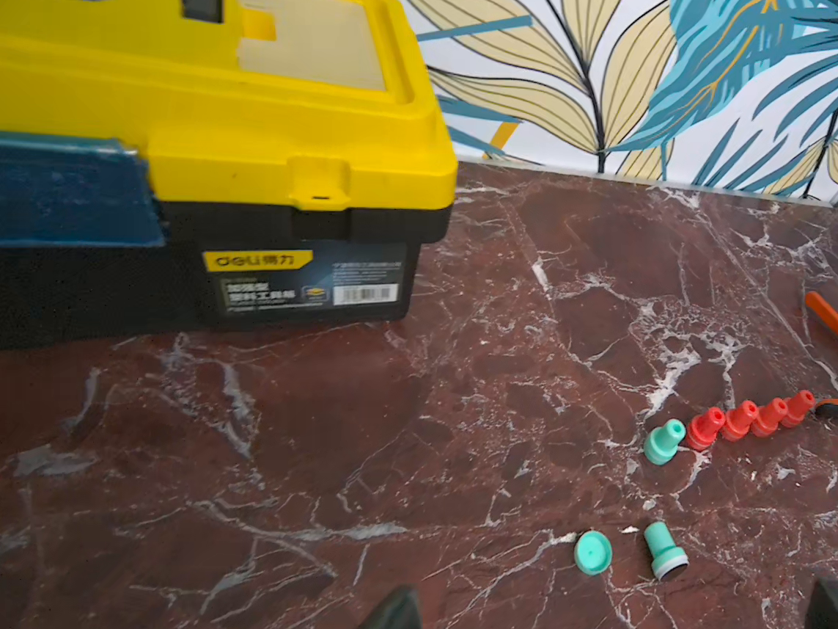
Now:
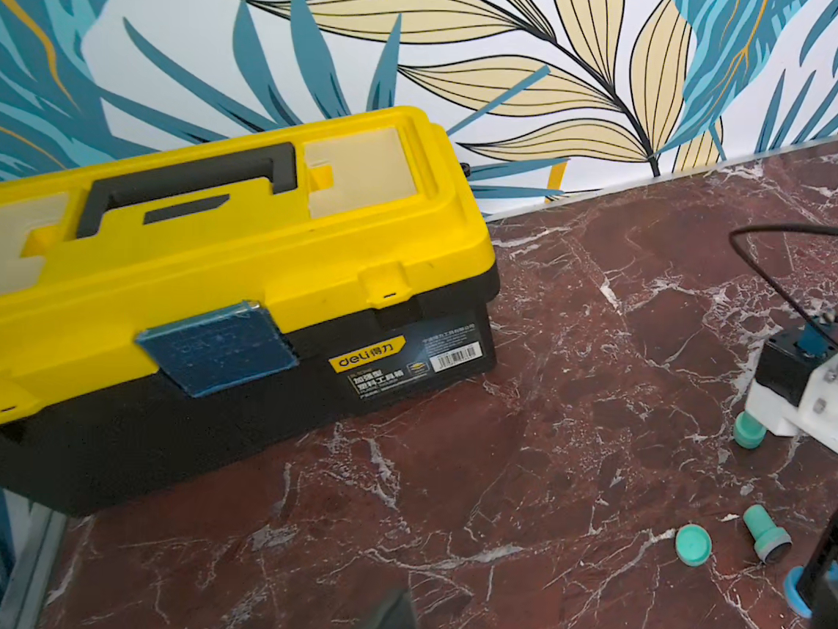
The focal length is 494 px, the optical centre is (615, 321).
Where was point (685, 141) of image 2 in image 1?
[636, 148]
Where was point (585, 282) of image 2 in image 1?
[517, 255]
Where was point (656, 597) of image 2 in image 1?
[548, 602]
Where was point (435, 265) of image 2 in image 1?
[388, 181]
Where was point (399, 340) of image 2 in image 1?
[305, 255]
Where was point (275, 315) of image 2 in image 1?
[154, 173]
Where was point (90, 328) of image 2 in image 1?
out of view
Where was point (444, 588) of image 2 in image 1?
[300, 563]
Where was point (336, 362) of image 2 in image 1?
[212, 258]
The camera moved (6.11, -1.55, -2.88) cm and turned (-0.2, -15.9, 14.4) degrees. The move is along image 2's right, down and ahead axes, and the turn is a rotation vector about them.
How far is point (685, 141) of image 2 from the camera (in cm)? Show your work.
Same point in image 1: (636, 148)
Lens distortion: small, but non-square pixels can throw off triangulation
Depth by eye ≈ 69.2 cm
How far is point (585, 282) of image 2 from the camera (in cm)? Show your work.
Same point in image 1: (517, 255)
Lens distortion: small
Corrected for the turn = (517, 255) rotated by (0.2, 15.9, -14.4) degrees = (641, 264)
Parallax in x = 641 - 585 = 56 px
Pixels from centre = 641 - 615 = 26 px
Depth = (focal length × move right - pixels from centre × move ahead) / parallax = (494 × 6.11 - 26 × (-2.88)) / 56 = (3018.34 - (-74.88)) / 56 = 3093.22 / 56 = 55.2 cm
